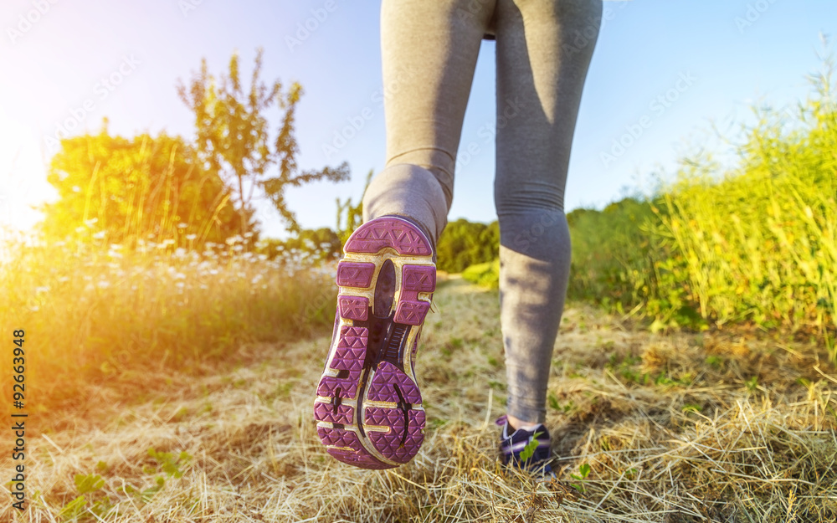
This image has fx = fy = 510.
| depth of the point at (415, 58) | 64.0 cm. |
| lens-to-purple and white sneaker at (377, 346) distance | 52.8 cm. |
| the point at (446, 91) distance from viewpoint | 63.8 cm. |
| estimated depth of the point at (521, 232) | 68.5 cm. |
